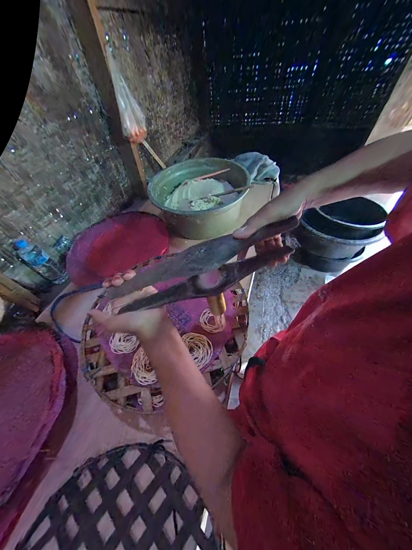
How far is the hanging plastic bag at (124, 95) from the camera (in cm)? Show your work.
Edges: (108, 46), (129, 140)
Real size ~ 44.8 cm
Apparent size = sqrt((129 - 108)**2 + (140 - 46)**2) = 96 px
Focal length ~ 180 px
Distance = focal length * real size / apparent size = 180 * 44.8 / 96 = 84.0 cm
